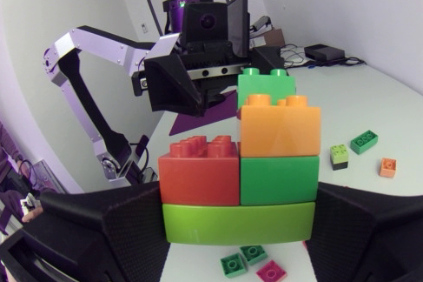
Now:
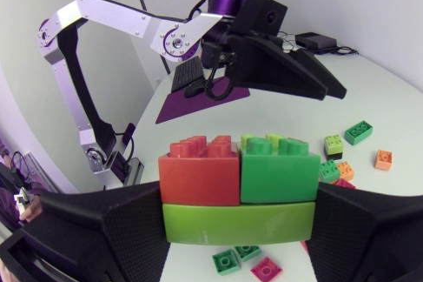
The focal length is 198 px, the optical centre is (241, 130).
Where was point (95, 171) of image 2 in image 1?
[110, 179]
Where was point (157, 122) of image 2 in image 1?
[171, 134]
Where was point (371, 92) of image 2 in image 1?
[377, 102]
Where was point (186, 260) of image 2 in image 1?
[194, 263]
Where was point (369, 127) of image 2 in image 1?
[374, 136]
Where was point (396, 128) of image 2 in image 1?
[401, 136]
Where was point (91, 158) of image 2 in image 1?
[106, 167]
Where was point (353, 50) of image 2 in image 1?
[360, 61]
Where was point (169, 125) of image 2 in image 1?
[182, 137]
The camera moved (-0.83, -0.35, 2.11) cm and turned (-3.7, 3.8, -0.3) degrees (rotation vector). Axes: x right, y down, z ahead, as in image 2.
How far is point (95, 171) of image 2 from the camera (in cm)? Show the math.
Match in image 1: (110, 179)
Lens distortion: too large to triangulate
Depth by eye ≈ 34.9 cm
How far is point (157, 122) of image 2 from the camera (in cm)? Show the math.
Match in image 1: (171, 134)
Lens distortion: too large to triangulate
Depth by eye ≈ 66.6 cm
